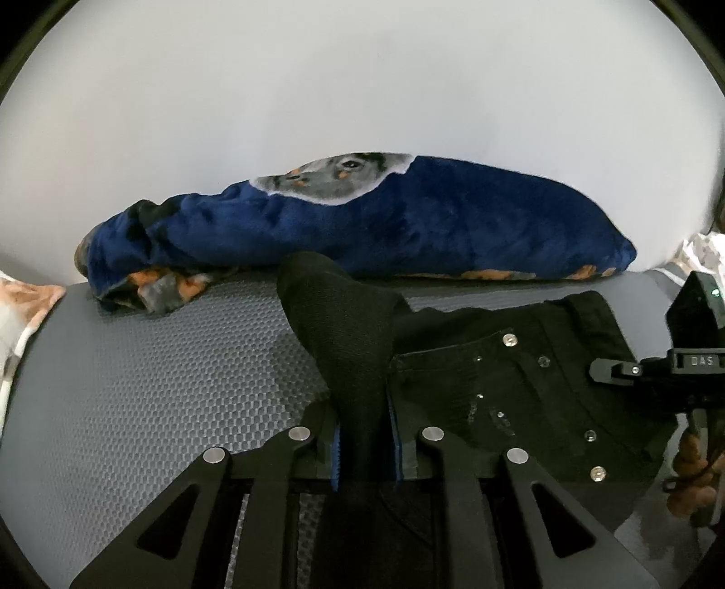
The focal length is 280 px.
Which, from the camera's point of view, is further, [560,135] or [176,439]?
[560,135]

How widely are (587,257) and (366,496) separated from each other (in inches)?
15.07

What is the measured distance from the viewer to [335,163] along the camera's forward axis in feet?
0.722

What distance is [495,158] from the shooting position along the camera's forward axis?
292 mm

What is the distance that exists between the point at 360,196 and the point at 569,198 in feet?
0.919

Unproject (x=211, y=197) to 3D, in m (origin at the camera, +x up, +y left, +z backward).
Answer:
(0.095, 0.133, -0.206)

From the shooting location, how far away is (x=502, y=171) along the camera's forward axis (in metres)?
0.247

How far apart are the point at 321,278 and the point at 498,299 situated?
0.689 ft

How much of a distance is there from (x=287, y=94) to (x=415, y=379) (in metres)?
0.282

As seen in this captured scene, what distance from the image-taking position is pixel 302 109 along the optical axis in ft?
0.750

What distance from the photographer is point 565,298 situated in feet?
0.638

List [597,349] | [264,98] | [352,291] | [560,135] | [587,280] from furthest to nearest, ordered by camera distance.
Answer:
[587,280]
[560,135]
[264,98]
[597,349]
[352,291]

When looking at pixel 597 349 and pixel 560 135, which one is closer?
pixel 597 349

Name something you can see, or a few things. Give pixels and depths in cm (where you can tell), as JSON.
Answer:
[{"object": "grey honeycomb mat", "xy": [136, 390], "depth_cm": 14.5}, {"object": "rolled blue blanket", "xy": [385, 227], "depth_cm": 20.8}, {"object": "patterned cloth", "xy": [18, 308]}]

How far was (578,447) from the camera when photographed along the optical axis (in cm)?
11.6

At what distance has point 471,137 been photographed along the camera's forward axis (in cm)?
27.2

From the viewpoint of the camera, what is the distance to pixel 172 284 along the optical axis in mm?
202

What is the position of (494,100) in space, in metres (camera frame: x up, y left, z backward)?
(0.247, -0.158, -0.242)
